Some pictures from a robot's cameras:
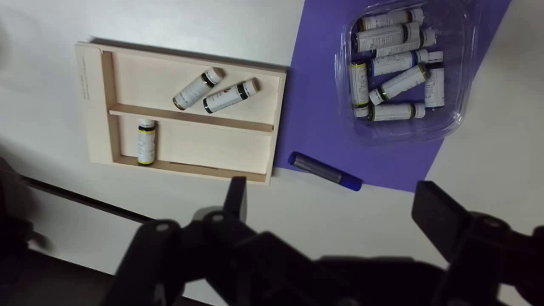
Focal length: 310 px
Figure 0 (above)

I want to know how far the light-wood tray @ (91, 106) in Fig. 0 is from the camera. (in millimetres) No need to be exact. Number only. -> 453
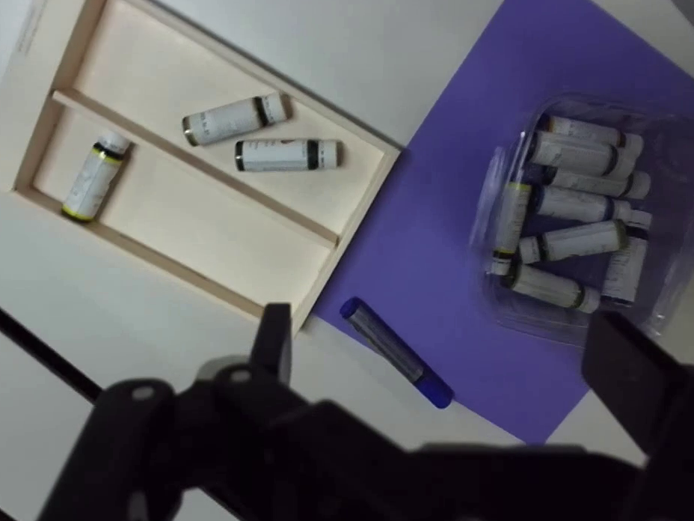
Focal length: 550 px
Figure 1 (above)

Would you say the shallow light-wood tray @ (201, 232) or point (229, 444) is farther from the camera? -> shallow light-wood tray @ (201, 232)
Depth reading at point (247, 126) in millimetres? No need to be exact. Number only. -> 419
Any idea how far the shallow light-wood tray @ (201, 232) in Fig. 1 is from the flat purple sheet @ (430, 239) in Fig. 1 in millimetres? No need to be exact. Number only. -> 192
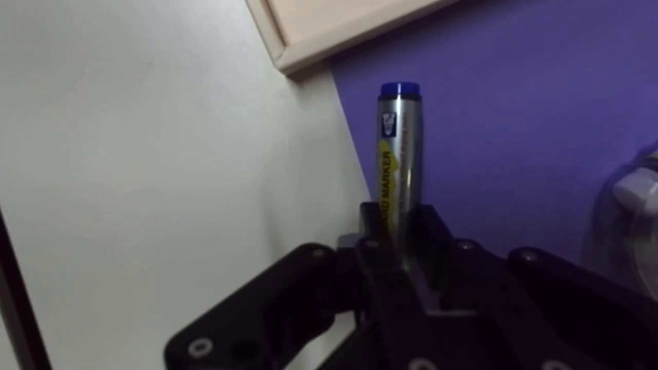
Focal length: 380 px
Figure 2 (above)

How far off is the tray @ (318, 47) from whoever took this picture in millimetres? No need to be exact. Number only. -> 159
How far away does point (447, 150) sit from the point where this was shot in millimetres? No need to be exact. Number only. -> 191
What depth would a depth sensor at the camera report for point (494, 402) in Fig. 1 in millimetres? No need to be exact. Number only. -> 498
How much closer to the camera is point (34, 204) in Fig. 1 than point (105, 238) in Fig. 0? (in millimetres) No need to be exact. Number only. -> 160
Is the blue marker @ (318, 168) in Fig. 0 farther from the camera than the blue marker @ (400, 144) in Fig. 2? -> yes
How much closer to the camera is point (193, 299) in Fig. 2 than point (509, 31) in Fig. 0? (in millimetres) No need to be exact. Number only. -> 206
